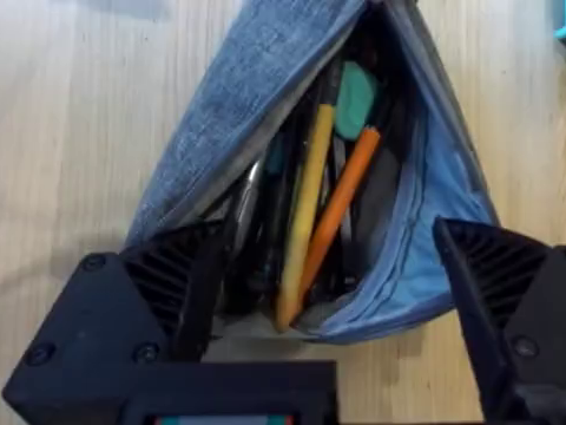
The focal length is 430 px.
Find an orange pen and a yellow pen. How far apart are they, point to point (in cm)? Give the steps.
Orange pen: pixel (369, 137), depth ≈ 22.1 cm
Yellow pen: pixel (288, 300), depth ≈ 22.1 cm
Offset in the image plane ≈ 9.3 cm
Depth offset = 22.1 - 22.1 = 0.0 cm
Distance = √(offset in the image plane² + depth offset²) = √(9.3² + 0.0²) = 9.3 cm
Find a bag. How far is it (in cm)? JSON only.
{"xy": [375, 313], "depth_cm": 22.4}
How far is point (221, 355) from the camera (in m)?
0.239
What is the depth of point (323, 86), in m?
0.213
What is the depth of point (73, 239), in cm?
21.9
